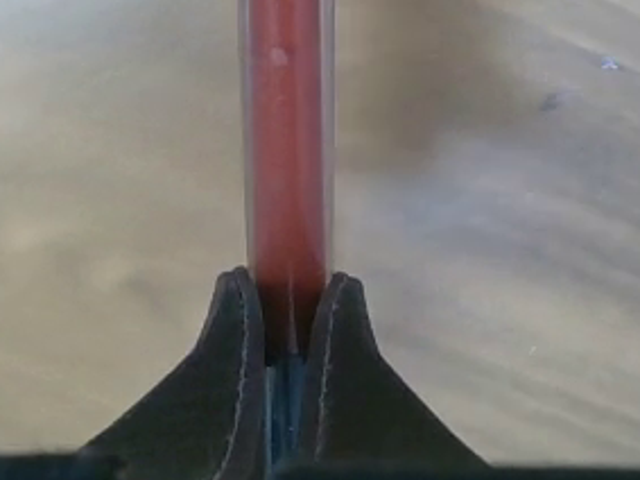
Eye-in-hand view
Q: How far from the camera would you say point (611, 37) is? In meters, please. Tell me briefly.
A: The distance between the lens and point (611, 37) is 0.16 meters.
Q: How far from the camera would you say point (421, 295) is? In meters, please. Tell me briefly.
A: The distance between the lens and point (421, 295) is 0.20 meters.
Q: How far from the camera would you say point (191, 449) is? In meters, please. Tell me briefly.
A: The distance between the lens and point (191, 449) is 0.08 meters.
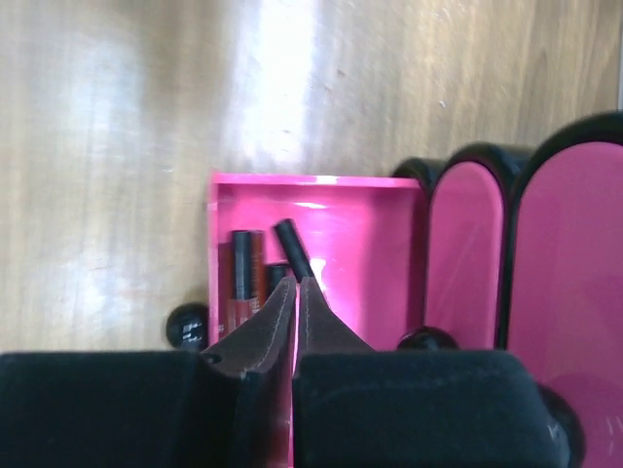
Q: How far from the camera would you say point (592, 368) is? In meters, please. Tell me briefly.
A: The distance between the lens and point (592, 368) is 0.11 meters.
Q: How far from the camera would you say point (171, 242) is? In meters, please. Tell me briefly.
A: The distance between the lens and point (171, 242) is 0.23 meters.
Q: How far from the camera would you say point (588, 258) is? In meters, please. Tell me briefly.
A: The distance between the lens and point (588, 258) is 0.11 meters.
